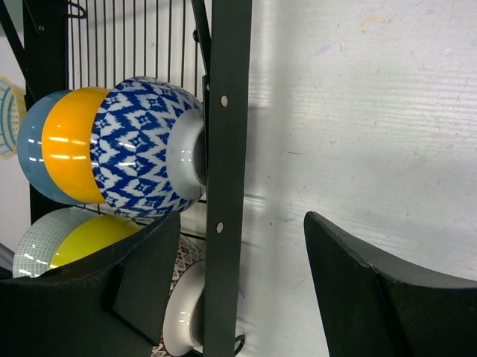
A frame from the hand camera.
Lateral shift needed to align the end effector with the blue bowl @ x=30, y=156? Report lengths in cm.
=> left 17.1 cm
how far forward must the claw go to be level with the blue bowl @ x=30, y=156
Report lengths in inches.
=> 3.3 in
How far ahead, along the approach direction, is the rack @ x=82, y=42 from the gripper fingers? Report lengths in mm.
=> 295 mm
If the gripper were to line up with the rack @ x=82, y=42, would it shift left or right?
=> left
